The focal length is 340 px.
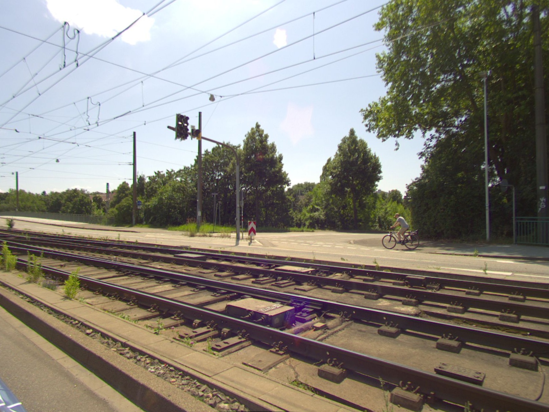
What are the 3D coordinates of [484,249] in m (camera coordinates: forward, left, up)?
(15.71, -9.29, -1.85)

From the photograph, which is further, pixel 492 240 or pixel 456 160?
pixel 456 160

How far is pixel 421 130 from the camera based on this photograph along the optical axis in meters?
28.4

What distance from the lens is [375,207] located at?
151ft

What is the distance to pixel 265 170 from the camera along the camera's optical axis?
3848 centimetres

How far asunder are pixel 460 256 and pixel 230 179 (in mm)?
29808

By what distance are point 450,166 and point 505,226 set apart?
4.81 meters

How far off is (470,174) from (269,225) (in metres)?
22.7

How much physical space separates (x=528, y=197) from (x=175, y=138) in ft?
58.2

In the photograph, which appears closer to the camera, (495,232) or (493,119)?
(495,232)

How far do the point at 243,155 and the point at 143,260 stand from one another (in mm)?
30804

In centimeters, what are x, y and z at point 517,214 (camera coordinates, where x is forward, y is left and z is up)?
(1888, -1289, -43)

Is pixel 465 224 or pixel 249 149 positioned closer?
pixel 465 224

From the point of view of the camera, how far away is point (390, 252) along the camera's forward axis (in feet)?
51.6

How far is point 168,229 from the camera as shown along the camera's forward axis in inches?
1528

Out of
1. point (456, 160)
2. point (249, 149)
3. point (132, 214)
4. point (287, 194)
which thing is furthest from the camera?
point (287, 194)

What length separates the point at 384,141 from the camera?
22.9 m

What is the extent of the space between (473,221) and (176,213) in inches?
1210

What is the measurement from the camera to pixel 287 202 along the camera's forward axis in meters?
45.6

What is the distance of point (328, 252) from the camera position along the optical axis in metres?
14.8

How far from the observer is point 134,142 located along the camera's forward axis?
42205mm

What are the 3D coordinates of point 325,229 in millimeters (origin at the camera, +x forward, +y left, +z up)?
(40609, -5957, -2644)

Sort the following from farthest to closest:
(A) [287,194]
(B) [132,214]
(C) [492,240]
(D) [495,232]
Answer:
(A) [287,194] > (B) [132,214] > (D) [495,232] > (C) [492,240]
